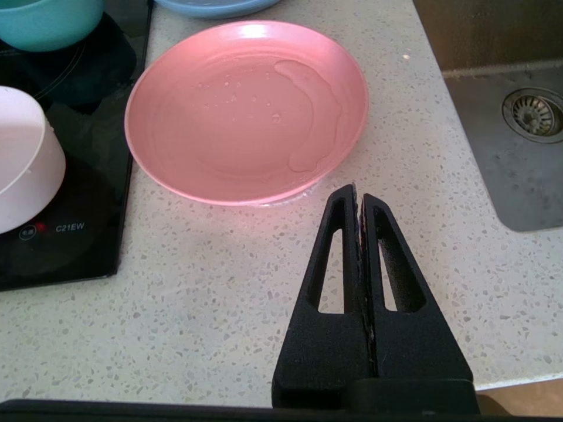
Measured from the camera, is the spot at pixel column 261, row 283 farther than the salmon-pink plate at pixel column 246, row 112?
No.

